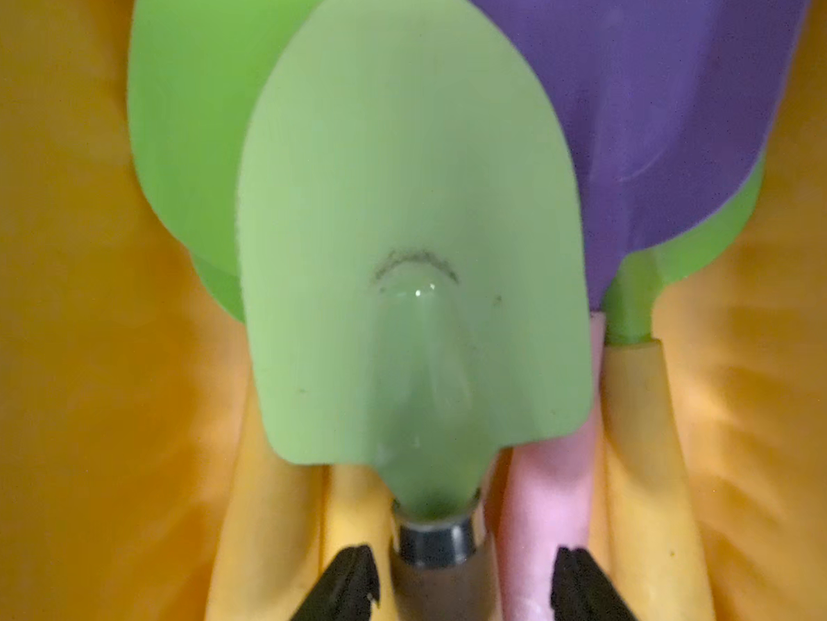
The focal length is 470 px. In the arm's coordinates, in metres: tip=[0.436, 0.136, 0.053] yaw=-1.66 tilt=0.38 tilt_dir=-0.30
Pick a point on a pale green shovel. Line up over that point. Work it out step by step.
Pale green shovel: at (399, 223)
Where the gripper would land: (471, 572)
Offset right in the picture ≈ -0.014 m
Offset up in the picture ≈ 0.065 m
Picture right, in the arm's axes = (cos(yaw), sin(yaw)) = (cos(-1.66), sin(-1.66)) = (-0.089, -0.996)
Picture up, in the arm's axes = (-sin(yaw), cos(yaw)) = (0.996, -0.089)
Move = offset right · picture right + offset up · picture up = -0.014 · (-0.089, -0.996) + 0.065 · (0.996, -0.089) = (0.066, 0.008) m
Target = tip + move = (0.436, 0.136) + (0.066, 0.008) = (0.502, 0.144) m
Length of the move = √(0.066² + 0.008²) = 0.066 m
Lined up already (within 0.02 m)? 0.066 ≥ 0.02, so no
